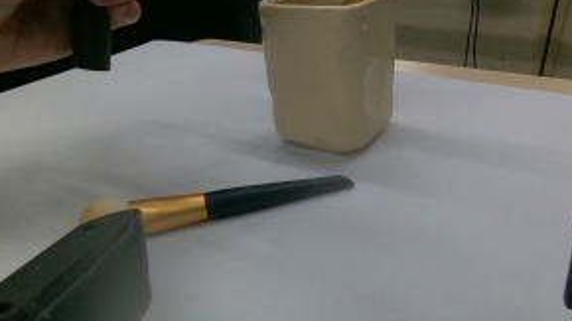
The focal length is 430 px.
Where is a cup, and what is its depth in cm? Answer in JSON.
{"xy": [328, 38], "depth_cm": 27.7}
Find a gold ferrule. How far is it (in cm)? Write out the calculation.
Location: (170, 211)
Opposite edges: (167, 196), (170, 230)
Apparent size = sqrt((170 - 167)^2 + (230 - 196)^2) = 34 px
Actual size ≈ 2.1 cm
Distance = focal length * actual size / apparent size = 430 * 2.1 / 34 = 26.6 cm
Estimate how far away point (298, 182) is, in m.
0.29
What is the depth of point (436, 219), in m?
0.26
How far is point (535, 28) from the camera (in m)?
1.33
